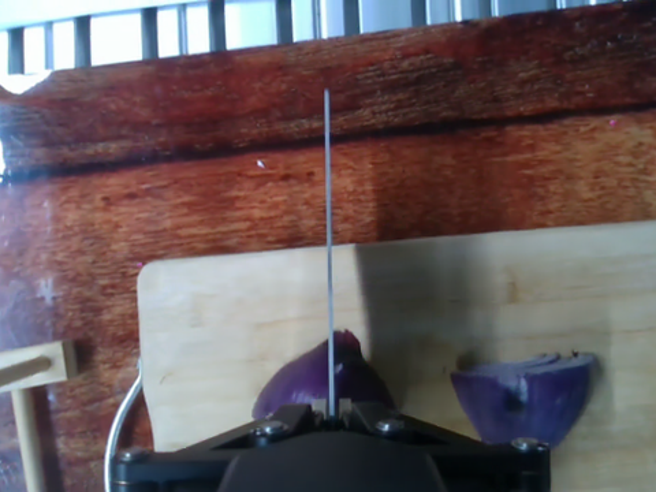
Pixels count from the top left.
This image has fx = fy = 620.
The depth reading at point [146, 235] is 14.1 in.
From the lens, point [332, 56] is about 14.2 in away.
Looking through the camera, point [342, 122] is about 14.1 in away.
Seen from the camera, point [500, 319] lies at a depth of 13.1 in.
